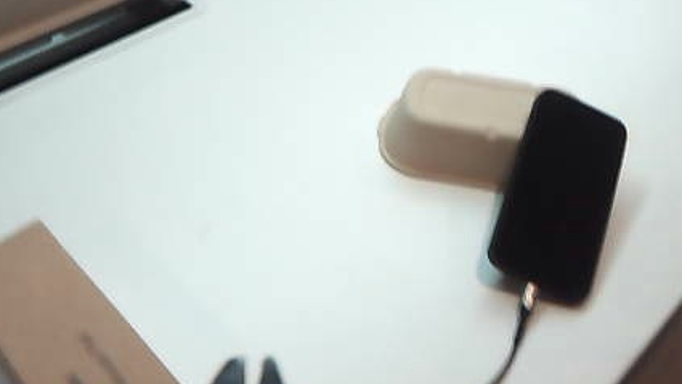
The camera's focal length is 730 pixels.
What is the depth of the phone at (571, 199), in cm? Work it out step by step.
Actual size ≈ 8.3 cm
Edge pixels: (507, 182), (609, 210)
Size in the image = √((609 - 507)² + (210 - 182)²) = 106 px
Distance from the camera = focal length × actual size / size in the image = 730 × 8.3 / 106 = 57.2 cm
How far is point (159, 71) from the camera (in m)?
0.737
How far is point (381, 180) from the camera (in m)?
0.628
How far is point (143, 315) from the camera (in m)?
0.524
